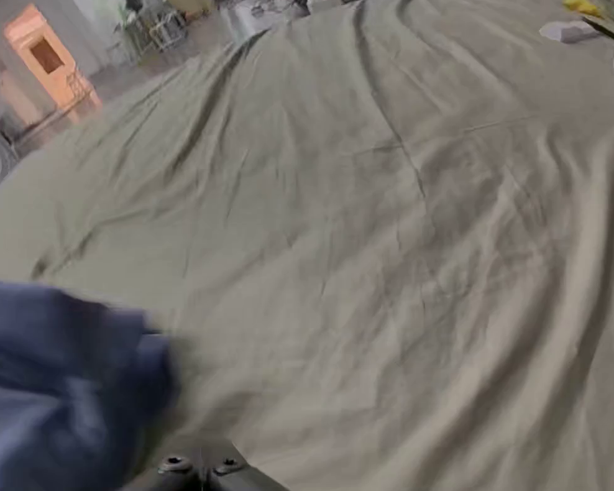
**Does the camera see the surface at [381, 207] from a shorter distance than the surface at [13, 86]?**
yes

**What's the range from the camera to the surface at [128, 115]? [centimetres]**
approximately 72cm

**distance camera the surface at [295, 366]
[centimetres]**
approximately 20cm

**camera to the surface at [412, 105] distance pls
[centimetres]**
approximately 36cm

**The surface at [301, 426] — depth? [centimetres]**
approximately 17cm

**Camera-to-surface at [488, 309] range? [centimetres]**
approximately 19cm

